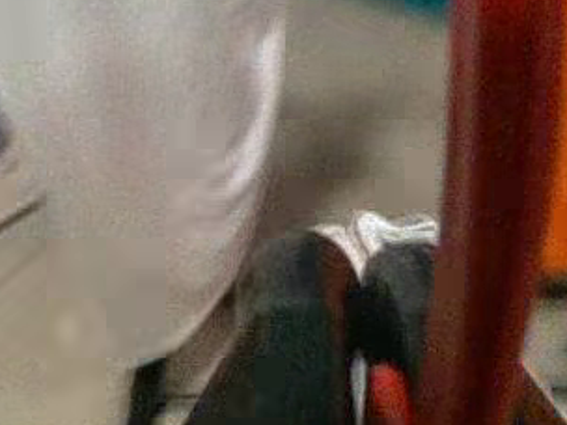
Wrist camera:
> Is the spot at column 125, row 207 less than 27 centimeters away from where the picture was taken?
No.
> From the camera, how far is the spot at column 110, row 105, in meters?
The camera is 0.535 meters from the spot at column 110, row 105.
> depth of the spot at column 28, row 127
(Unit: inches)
It's about 19.4 inches away.
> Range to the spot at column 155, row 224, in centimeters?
Around 63.6 centimeters.
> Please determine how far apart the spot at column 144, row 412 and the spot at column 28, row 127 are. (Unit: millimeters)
Around 404 millimeters.
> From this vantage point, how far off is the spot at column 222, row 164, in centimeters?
64.5 centimeters, roughly.
